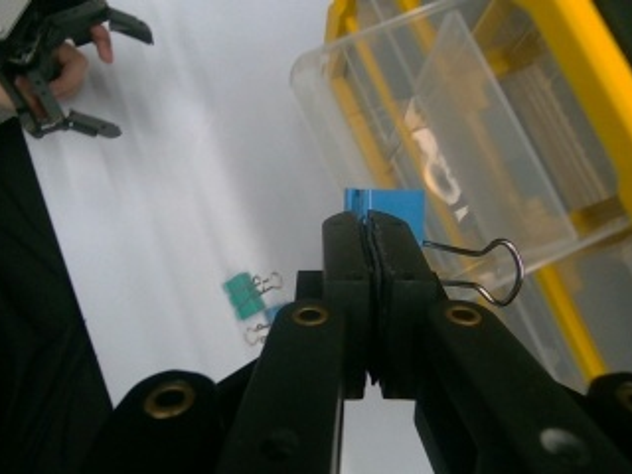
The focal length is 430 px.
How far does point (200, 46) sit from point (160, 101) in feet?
0.260

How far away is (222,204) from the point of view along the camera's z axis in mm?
460

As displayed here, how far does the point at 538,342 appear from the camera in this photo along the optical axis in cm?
26.0

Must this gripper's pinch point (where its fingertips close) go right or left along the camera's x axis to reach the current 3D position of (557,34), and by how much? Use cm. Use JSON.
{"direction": "right", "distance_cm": 8.4}

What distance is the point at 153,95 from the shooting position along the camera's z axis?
47.5cm

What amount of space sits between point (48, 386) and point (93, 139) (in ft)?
0.891

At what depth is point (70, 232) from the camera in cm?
44.5

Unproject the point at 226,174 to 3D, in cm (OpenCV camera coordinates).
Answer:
(-9.6, -6.7, 46.6)

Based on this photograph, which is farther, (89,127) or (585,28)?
(89,127)

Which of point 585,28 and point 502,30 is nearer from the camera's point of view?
point 585,28

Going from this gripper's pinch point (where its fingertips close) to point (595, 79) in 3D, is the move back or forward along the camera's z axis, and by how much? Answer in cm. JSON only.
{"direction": "forward", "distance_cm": 4.5}

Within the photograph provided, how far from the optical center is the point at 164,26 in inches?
19.22

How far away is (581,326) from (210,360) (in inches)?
13.03

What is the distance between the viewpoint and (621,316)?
205 millimetres

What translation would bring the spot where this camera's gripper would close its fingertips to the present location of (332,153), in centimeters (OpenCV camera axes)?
(-0.5, -4.0, 6.1)

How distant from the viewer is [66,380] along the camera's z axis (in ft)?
1.566

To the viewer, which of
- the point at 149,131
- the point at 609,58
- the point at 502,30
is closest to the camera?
the point at 609,58

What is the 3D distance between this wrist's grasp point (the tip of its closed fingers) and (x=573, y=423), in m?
0.066

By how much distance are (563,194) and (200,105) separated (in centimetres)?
37.5

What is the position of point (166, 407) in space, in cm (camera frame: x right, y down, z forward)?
(-2.0, 2.3, 5.9)

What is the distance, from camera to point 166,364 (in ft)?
1.409

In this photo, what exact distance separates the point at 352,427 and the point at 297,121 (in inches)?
12.99

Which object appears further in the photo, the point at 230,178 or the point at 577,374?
the point at 230,178

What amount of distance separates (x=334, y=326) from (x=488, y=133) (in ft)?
0.533

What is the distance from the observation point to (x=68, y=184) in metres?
0.453

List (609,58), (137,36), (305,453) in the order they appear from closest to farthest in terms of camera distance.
(305,453) < (609,58) < (137,36)

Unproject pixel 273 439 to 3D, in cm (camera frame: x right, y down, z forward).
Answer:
(-0.5, 2.4, 5.1)
